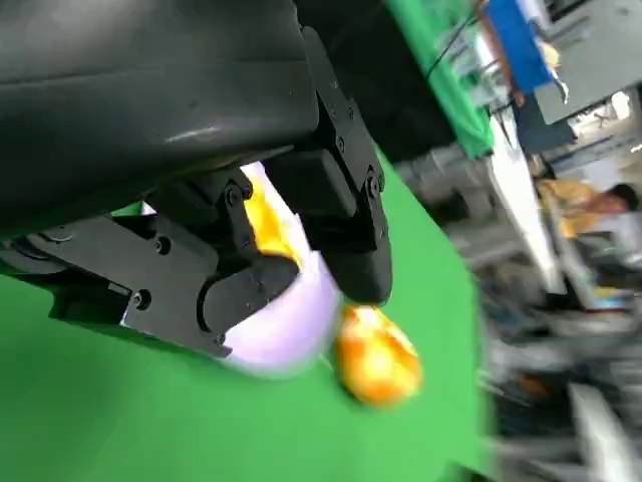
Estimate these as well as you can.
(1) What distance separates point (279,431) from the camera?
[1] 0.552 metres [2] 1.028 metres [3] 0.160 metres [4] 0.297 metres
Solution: 4
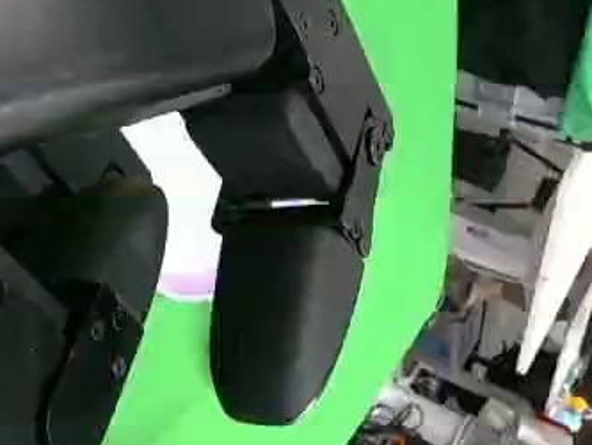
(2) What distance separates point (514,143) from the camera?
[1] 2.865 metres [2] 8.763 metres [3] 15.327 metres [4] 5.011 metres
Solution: 1
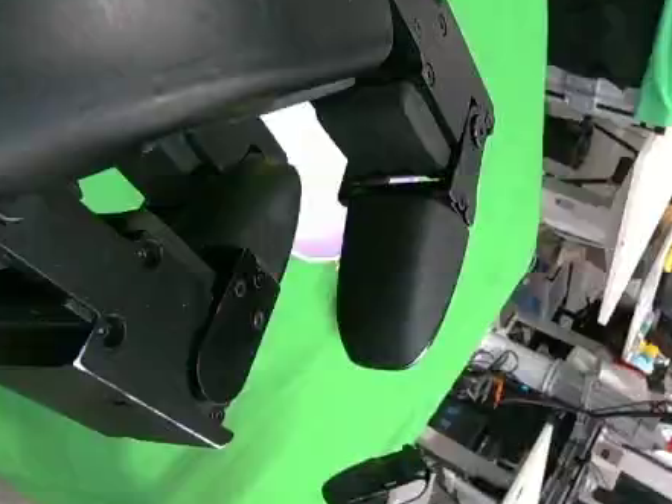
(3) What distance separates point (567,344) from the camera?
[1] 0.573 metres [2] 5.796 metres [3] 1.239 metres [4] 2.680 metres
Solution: 4
